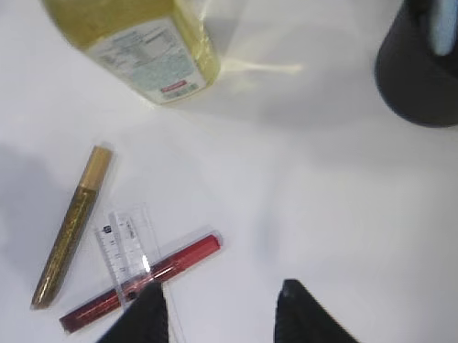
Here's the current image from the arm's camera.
left or right the red glue at pixel x=192, y=253: left
